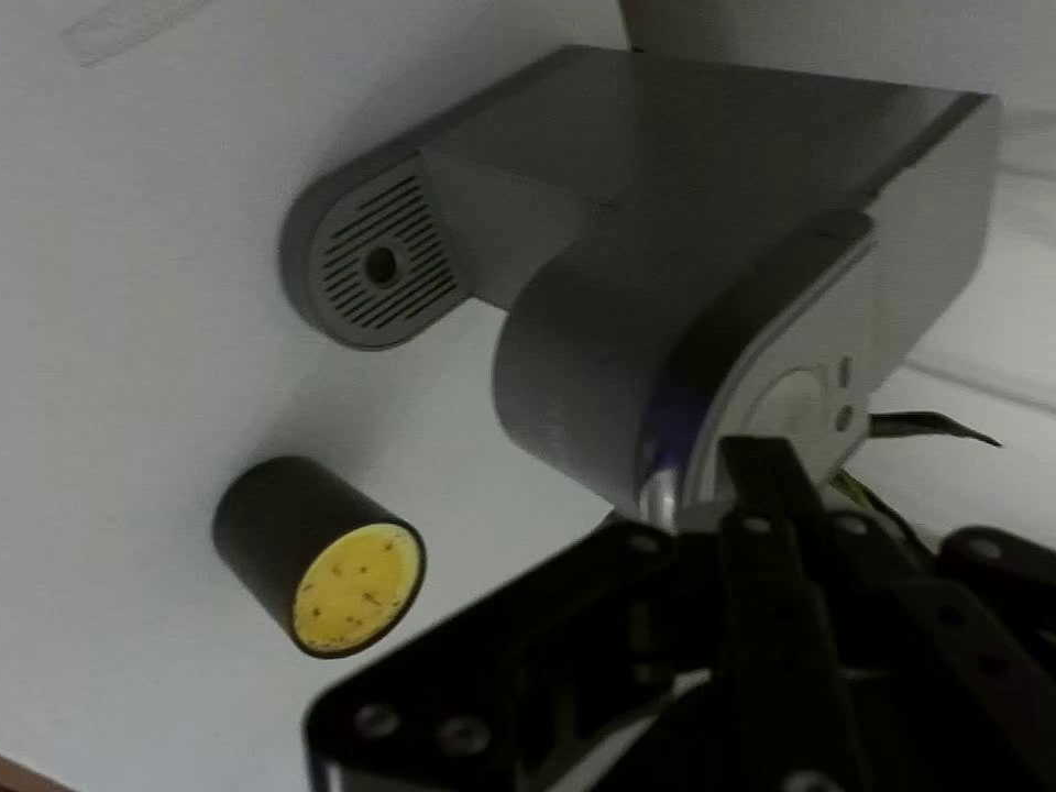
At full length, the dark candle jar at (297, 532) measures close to 4.9 in.
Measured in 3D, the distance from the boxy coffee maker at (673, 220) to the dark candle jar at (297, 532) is 10.2 in.
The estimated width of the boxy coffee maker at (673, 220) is 14.2 in.
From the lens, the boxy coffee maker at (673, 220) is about 14.4 in away.
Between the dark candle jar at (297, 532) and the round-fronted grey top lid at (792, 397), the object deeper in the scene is the dark candle jar.
